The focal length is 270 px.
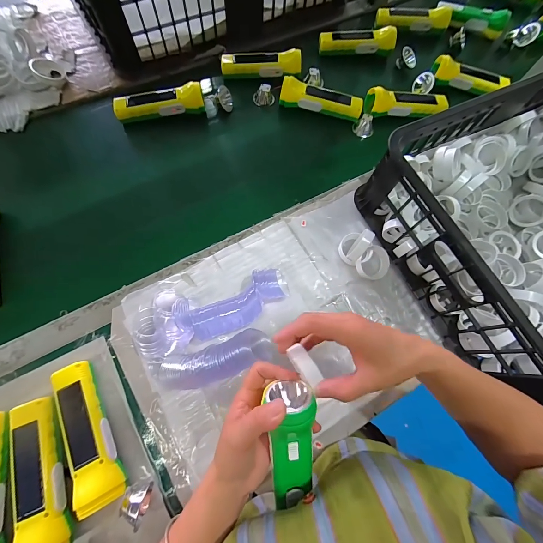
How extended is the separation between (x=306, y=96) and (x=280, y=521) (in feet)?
2.096

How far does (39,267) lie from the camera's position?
0.462m

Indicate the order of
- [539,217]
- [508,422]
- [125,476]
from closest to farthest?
1. [508,422]
2. [125,476]
3. [539,217]

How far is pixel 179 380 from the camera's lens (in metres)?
0.358

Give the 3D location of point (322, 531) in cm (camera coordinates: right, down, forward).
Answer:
(4.0, 20.5, 21.3)

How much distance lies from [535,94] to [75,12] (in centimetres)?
98.1

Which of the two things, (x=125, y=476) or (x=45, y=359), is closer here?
(x=125, y=476)

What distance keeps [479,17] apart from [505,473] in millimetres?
937

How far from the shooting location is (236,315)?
36.9 centimetres

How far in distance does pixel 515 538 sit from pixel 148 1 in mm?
817

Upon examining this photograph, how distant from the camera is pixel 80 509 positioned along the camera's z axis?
0.290m

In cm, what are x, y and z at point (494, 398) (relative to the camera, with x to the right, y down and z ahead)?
(21.1, 12.0, 25.6)

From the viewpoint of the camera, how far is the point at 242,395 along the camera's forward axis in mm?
277

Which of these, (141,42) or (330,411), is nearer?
(330,411)

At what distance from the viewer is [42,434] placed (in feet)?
1.039

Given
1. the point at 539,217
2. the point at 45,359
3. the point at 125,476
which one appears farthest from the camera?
the point at 539,217

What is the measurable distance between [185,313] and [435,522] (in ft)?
1.033

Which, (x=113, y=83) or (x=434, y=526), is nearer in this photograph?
(x=434, y=526)

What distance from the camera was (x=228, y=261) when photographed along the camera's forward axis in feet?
1.428

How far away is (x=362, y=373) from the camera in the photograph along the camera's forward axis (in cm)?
23.8

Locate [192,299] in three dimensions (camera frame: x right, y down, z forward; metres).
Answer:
(-0.117, 0.041, 0.400)

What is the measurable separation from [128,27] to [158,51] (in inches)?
2.58

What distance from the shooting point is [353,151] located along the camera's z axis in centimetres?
60.1
